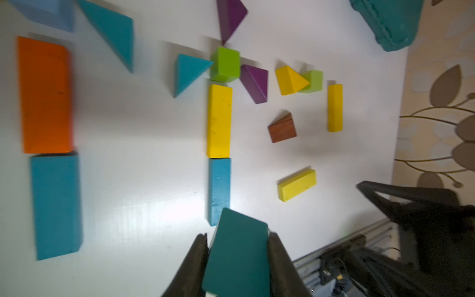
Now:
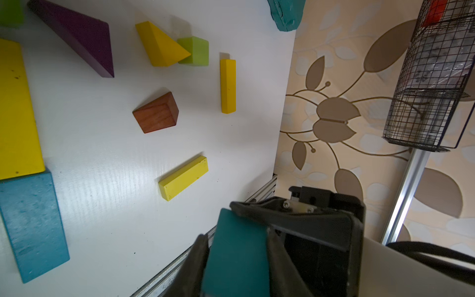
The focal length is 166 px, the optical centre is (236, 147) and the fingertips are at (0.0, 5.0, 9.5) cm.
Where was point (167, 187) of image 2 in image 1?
[284, 189]
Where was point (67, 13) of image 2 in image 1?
[254, 68]
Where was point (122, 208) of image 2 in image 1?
[256, 196]
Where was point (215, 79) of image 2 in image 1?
[324, 102]
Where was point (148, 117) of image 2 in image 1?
[277, 130]
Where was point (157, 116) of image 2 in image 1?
[284, 129]
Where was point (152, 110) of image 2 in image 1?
[281, 125]
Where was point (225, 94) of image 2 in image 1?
[332, 114]
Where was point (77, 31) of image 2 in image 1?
[256, 77]
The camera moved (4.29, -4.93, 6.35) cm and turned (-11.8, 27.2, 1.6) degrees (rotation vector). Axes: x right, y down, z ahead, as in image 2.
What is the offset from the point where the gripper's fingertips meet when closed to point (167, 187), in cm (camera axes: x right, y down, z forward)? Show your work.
Match in image 1: (284, 189)
Lens distortion: small
With the camera's turn undone = (284, 189) rotated by (11.8, -27.2, -1.6) degrees = (204, 153)
Disparity in x = 204 - 167 = 37 px
Pixels from centre = 204 - 236 = -32 px
Depth = (focal length * move right - pixels from centre * move ahead) / disparity = (166 * 4.29 - (-32) * 6.35) / 37 = (712.14 - (-203.2)) / 37 = 915.34 / 37 = 24.7 cm
Right of the camera ≈ -10.4 cm
Down from the camera ≈ 5.6 cm
Offset = (right, down, depth) - fingertips = (-10.4, 5.6, 24.7) - (0.0, 5.0, 9.5) = (-10.4, 0.6, 15.2) cm
Between the fingers? no
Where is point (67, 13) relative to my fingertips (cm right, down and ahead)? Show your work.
Match in image 1: (254, 68)
Lens distortion: small
With the camera's turn undone = (254, 68) rotated by (11.8, -27.2, -1.6) degrees = (165, 13)
Disparity in x = 165 - 67 = 98 px
Pixels from centre = 165 - 236 = -71 px
Depth = (focal length * move right - pixels from centre * move ahead) / disparity = (166 * 4.29 - (-71) * 6.35) / 98 = (712.14 - (-450.85)) / 98 = 1162.99 / 98 = 11.9 cm
Right of the camera ≈ -12.2 cm
Down from the camera ≈ -9.0 cm
Offset = (right, down, depth) - fingertips = (-12.2, -9.0, 11.9) - (0.0, 5.0, 9.5) = (-12.2, -14.0, 2.4) cm
Between the fingers? no
